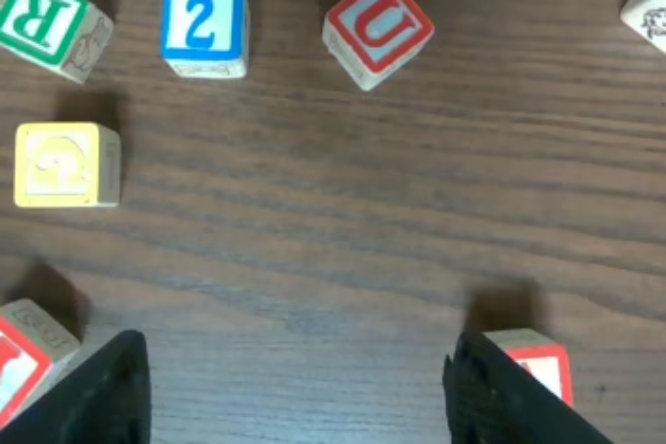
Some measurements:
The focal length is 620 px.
How far do I shift left or right to line up with the yellow cube at x=67, y=152? Round it. Close to 3 inches to the left.
can u tell if the blue-lettered block at x=205, y=14 is left or right of gripper Easy: left.
Would moving the gripper 6 inches in its pointing direction leave it still before the yellow cube at x=67, y=152? Nope.
Advance the TCP 10 inches along its approach direction: would it remain short of the blue-lettered block at x=205, y=14? Nope.
